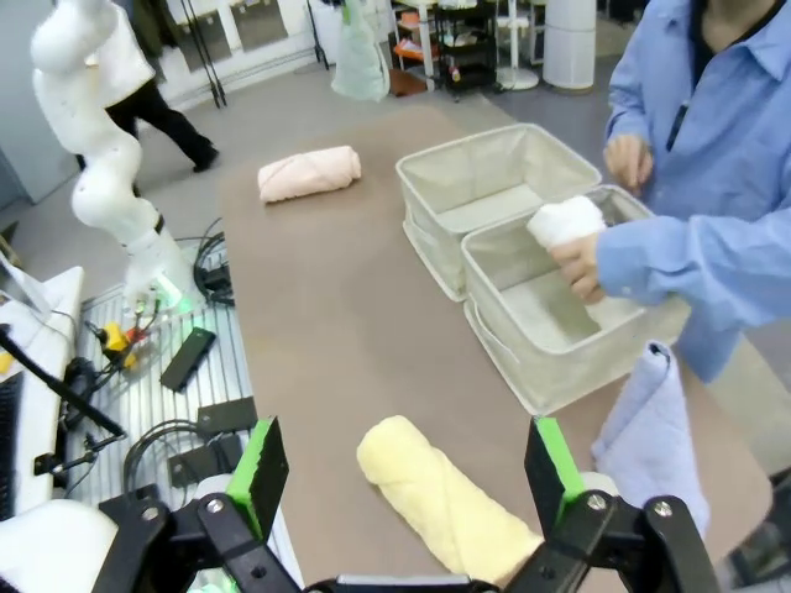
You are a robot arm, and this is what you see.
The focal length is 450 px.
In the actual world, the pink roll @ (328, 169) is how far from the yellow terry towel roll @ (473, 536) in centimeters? About 73.1 cm.
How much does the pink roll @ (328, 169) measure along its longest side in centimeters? About 22.0 cm.
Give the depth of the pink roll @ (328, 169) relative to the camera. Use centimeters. About 88.2 cm.
